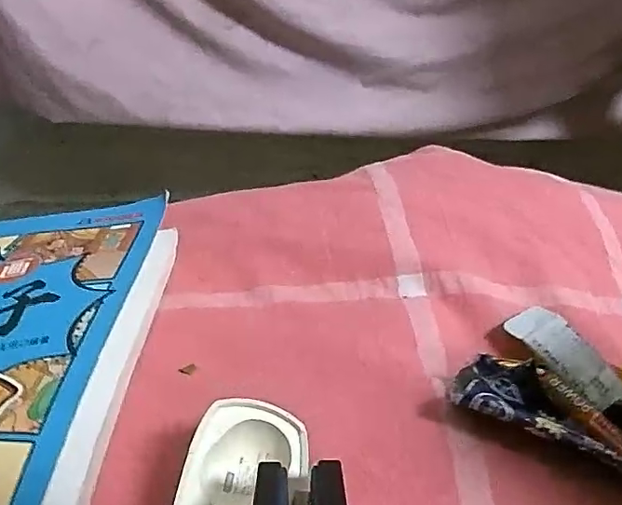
### Which of the two, pixel (127, 362) or pixel (308, 33), is further from the camera? Format: JSON
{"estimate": "pixel (308, 33)"}

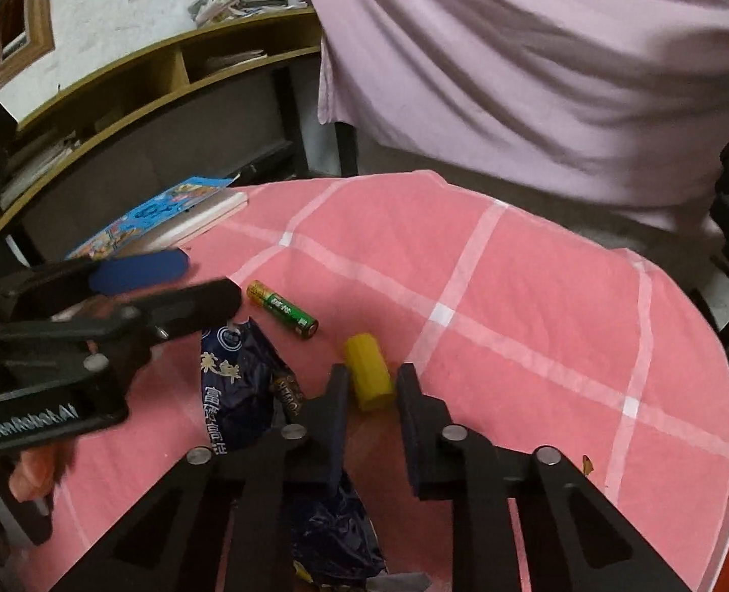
### Which of the two, pixel (364, 194) or pixel (225, 433), is further from the camera? Format: JSON
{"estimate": "pixel (364, 194)"}

